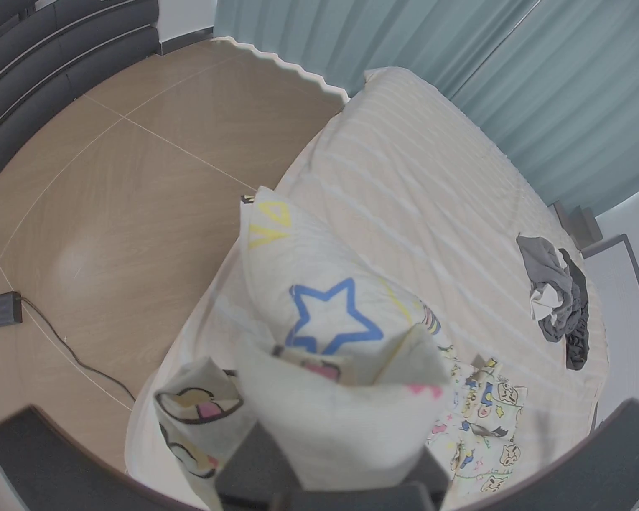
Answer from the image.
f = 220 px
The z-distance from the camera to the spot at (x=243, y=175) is 76.5 cm.
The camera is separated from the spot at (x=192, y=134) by 73.8 cm.
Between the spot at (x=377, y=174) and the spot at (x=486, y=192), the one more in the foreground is the spot at (x=377, y=174).
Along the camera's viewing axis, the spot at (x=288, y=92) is 104.7 cm out.
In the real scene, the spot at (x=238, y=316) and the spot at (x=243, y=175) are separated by 68.4 cm, point to point.
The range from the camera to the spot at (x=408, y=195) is 38.7 cm.
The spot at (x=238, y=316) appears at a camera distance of 22.4 cm.
